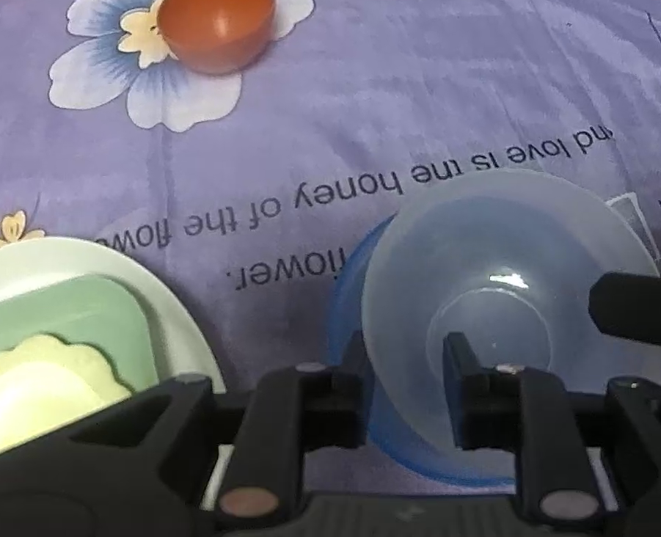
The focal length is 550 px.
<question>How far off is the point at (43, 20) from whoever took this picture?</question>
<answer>approximately 31.1 centimeters</answer>
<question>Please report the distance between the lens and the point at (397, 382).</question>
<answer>approximately 14.9 centimeters</answer>
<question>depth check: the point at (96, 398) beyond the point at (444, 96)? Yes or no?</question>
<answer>no</answer>
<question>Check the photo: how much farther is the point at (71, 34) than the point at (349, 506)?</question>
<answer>approximately 23.9 centimeters</answer>
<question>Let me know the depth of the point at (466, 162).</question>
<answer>approximately 25.2 centimeters</answer>
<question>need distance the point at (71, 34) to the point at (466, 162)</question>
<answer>approximately 26.2 centimeters</answer>
